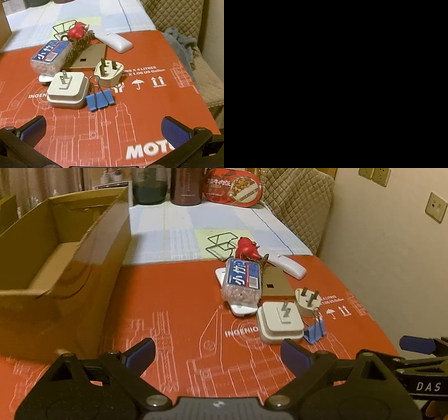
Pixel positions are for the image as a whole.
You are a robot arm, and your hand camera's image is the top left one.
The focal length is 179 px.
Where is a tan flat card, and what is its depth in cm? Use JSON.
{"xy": [91, 59], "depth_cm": 36.8}
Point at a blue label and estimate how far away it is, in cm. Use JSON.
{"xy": [51, 58], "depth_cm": 32.2}
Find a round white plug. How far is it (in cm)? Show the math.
Position in the image: (108, 73)
Edges: (95, 69), (120, 77)
Size in the image = √((120 − 95)² + (77 − 69)²) = 26 px
True size ≈ 4.8 cm
Depth = focal length × true size ÷ size in the image = 179 × 4.8 ÷ 26 = 33.0 cm
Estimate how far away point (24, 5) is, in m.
0.688
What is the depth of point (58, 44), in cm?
35.9
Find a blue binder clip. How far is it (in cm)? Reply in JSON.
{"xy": [99, 100], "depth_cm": 28.1}
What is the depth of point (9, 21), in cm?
63.4
